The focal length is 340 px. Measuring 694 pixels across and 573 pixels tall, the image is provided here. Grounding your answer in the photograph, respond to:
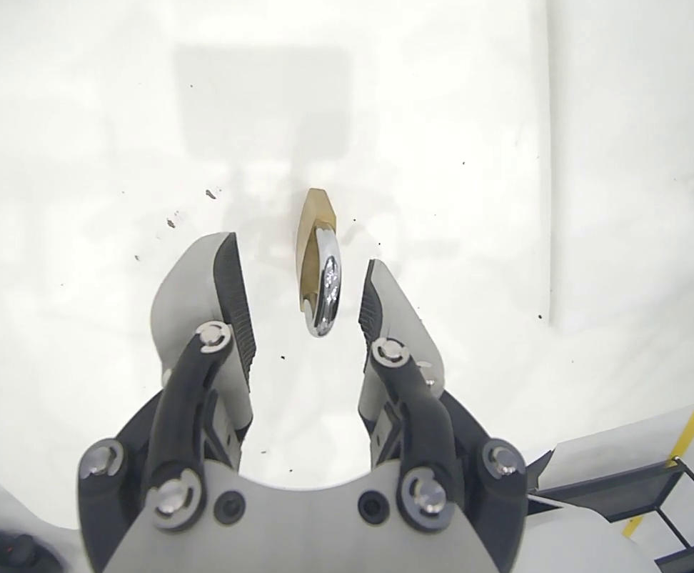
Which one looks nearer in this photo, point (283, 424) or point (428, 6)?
point (428, 6)

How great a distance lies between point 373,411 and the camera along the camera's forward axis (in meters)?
0.095

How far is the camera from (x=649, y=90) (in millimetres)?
151

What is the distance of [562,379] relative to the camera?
0.255 m

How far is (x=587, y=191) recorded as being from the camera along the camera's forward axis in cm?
17.3

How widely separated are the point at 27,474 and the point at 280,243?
0.278m

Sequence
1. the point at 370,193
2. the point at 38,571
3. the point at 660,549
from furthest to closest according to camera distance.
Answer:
the point at 660,549 → the point at 38,571 → the point at 370,193

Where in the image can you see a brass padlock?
(310, 228)

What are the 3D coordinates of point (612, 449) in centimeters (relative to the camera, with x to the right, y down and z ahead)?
(118.2, 72.6, 159.5)

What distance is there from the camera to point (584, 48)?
0.138 meters

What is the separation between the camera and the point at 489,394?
252 millimetres

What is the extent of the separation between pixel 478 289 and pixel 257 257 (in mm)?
122

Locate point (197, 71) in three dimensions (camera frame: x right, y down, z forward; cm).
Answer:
(-5.7, -8.2, 11.9)

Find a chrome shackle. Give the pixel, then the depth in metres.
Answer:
(325, 294), 0.115 metres

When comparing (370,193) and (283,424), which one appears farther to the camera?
(283,424)

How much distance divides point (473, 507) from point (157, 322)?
9.2 centimetres

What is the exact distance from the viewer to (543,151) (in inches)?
6.29

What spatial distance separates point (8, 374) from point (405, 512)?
0.243 metres

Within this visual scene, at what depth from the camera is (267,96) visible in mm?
129
